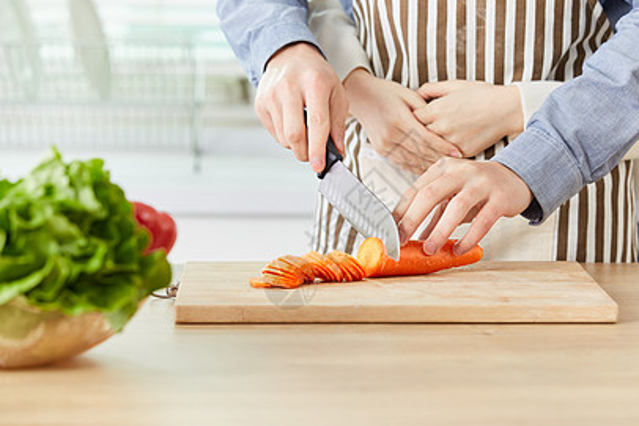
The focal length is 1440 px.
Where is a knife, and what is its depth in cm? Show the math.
Position in the image: (358, 201)
Opposite edges: (328, 139), (398, 255)
Span in the image = sqrt((398 - 328)^2 + (255 - 139)^2) = 135 px
Real span ≈ 12.5 cm
Distance from the camera = focal length * real span / span in the image = 1440 * 12.5 / 135 = 133.3 cm
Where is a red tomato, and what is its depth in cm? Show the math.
Position in the image: (156, 227)
Opposite edges: (139, 203), (170, 249)
Span in the image = sqrt((170 - 139)^2 + (249 - 203)^2) = 55 px
Real span ≈ 4.2 cm
Distance from the camera = focal length * real span / span in the image = 1440 * 4.2 / 55 = 110.0 cm
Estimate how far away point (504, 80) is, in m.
1.474
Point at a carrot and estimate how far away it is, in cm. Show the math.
Position in the image: (411, 258)
Opposite edges: (358, 260), (480, 258)
Span in the image = sqrt((480 - 358)^2 + (260 - 258)^2) = 122 px
Real span ≈ 11.1 cm
Distance from the camera = focal length * real span / span in the image = 1440 * 11.1 / 122 = 131.0 cm
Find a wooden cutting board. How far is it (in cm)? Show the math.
Position in the image: (398, 296)
Opposite edges: (175, 302), (606, 296)
Span in the image = sqrt((606 - 175)^2 + (302 - 296)^2) = 431 px
Real span ≈ 36.6 cm
Distance from the camera = focal length * real span / span in the image = 1440 * 36.6 / 431 = 122.3 cm
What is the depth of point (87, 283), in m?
1.012
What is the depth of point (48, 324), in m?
1.036
